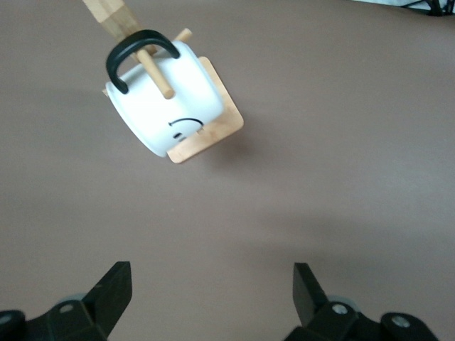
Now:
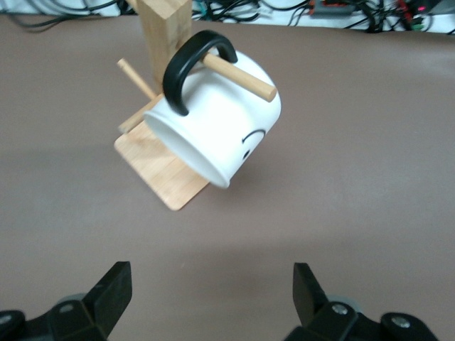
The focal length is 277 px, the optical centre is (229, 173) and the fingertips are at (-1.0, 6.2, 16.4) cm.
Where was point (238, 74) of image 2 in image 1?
[152, 73]
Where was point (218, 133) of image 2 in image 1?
[148, 114]
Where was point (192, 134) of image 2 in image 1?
[126, 111]
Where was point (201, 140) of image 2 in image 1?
[133, 117]
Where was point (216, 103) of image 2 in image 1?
[151, 89]
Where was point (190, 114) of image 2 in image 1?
[129, 93]
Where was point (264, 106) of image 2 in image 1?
[197, 99]
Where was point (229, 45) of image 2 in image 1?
[166, 42]
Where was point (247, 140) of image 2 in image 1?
[176, 124]
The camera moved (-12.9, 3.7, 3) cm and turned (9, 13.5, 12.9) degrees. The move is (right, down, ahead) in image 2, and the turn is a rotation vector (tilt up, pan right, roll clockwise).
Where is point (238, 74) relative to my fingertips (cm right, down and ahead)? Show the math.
Same point in image 1: (152, 73)
Lens distortion: small
Corrected for the turn = (152, 73) rotated by (-9, -13.5, -12.9) degrees = (63, 140)
Parallax in x = 63 − 238 = -175 px
Pixels from centre = 63 − 229 = -166 px
Depth = (focal length × move right − pixels from centre × move ahead) / parallax = (277 × (-12.9) − (-166) × 3) / (-175) = (-3573.3 − (-498)) / (-175) = -3075.3 / (-175) = 17.6 cm
Right of the camera = (x − centre x) × depth / focal length = (238 − 229) × 17.6 / 277 = 0.6 cm
Down from the camera = (y − centre y) × depth / focal length = (74 − 173) × 17.6 / 277 = -6.3 cm
From the fingertips = (right, down, depth) − fingertips = (0.6, -6.3, 17.6) − (-1.0, 6.2, 16.4) = (1.6, -12.5, 1.2) cm
Between the fingers? no
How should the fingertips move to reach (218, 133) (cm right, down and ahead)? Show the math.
Same point in image 1: (148, 114)
Lens distortion: small
Corrected for the turn = (148, 114) rotated by (-9, -13.5, -12.9) degrees = (65, 183)
Parallax in x = 65 − 218 = -153 px
Pixels from centre = 65 − 229 = -164 px
Depth = (focal length × move right − pixels from centre × move ahead) / parallax = (277 × (-12.9) − (-164) × 3) / (-153) = (-3573.3 − (-492)) / (-153) = -3081.3 / (-153) = 20.1 cm
Right of the camera = (x − centre x) × depth / focal length = (218 − 229) × 20.1 / 277 = -0.8 cm
Down from the camera = (y − centre y) × depth / focal length = (133 − 173) × 20.1 / 277 = -2.9 cm
From the fingertips = (right, down, depth) − fingertips = (-0.8, -2.9, 20.1) − (-1.0, 6.2, 16.4) = (0.2, -9.1, 3.7) cm
Between the fingers? no
